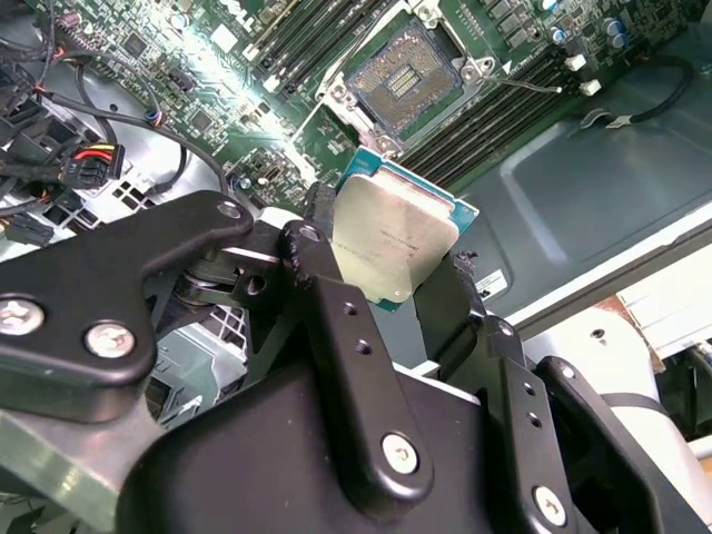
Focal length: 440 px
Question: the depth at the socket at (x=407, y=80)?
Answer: 28.6 centimetres.

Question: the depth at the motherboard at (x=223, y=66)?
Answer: 28.5 centimetres.

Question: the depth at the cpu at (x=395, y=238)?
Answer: 14.8 centimetres.

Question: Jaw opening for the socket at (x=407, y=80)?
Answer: 5.9 centimetres.

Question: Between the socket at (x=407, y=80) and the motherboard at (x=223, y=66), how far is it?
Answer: 12.1 centimetres.

